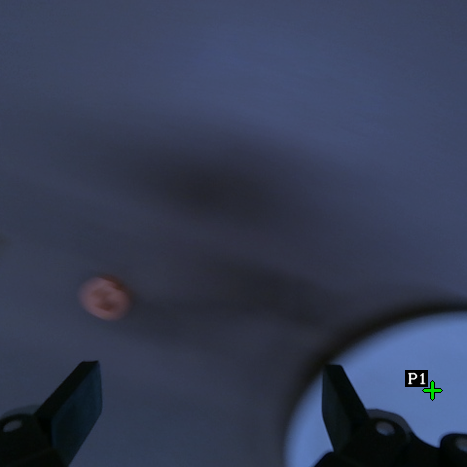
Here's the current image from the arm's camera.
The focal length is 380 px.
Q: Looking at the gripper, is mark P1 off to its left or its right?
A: Right.
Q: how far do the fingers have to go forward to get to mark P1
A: 2.7 in.
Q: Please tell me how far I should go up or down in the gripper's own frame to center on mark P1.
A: Down by 1.9 in.
